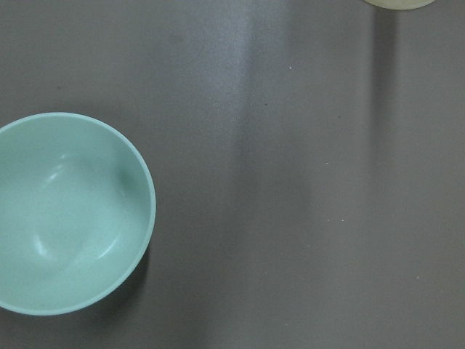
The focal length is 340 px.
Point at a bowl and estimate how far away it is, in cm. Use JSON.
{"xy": [78, 190], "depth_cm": 27.8}
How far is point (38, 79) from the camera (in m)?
0.30
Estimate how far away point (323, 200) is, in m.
0.30
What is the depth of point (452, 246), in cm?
30.4
